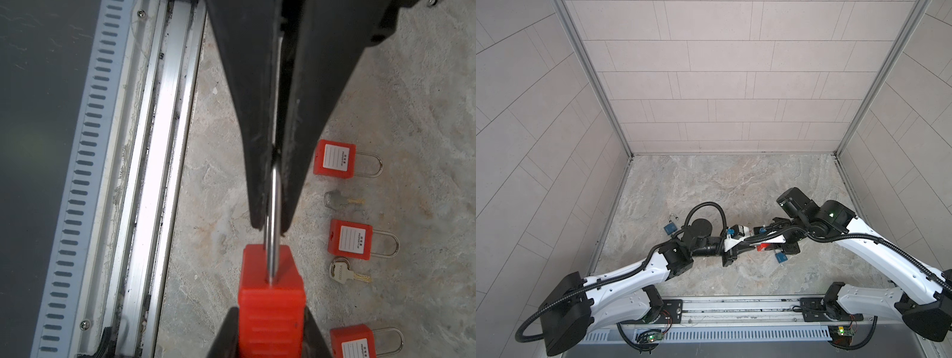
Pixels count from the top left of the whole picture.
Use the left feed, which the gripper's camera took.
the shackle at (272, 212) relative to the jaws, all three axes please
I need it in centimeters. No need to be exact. Right by 0 cm / up by 5 cm / forward by 0 cm.
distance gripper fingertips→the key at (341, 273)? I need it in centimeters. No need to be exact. 23 cm.
